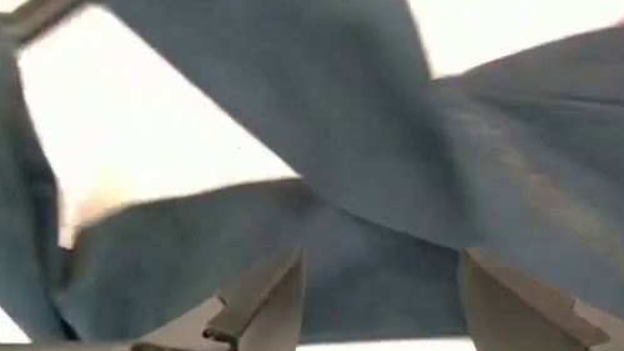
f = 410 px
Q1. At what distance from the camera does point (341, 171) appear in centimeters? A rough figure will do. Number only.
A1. 27

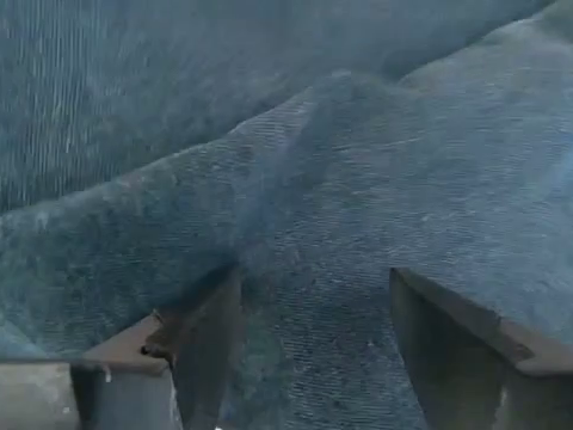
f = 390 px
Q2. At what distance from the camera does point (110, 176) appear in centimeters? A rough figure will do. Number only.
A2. 11

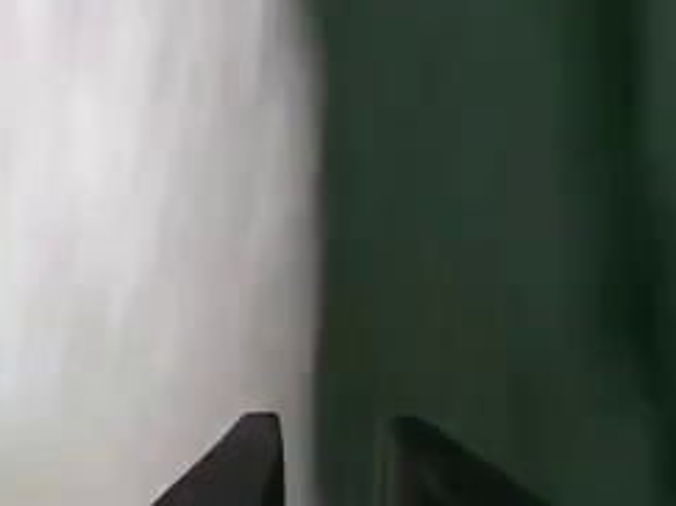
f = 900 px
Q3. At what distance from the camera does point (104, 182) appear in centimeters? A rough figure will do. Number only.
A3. 18

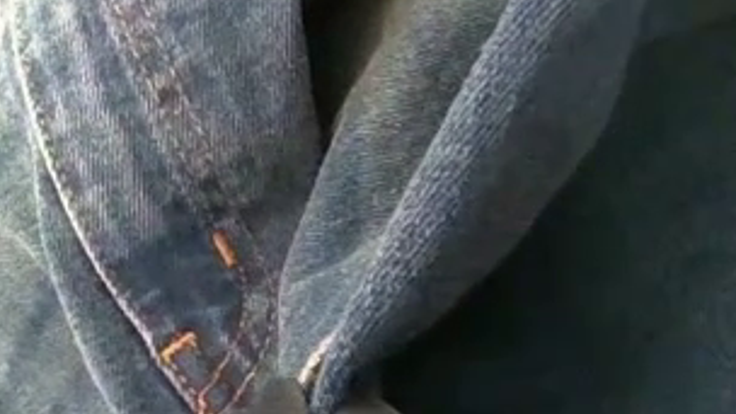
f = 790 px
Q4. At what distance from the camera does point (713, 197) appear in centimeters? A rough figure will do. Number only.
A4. 14

